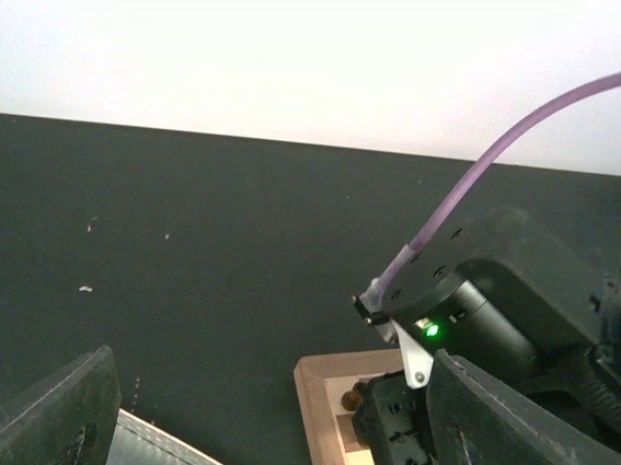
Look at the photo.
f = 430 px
where's the board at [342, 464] from the tool tip, lateral vertical and depth
Give it in inches. -> Right: 2.1 in, then down: 9.6 in, then forward: 6.0 in.
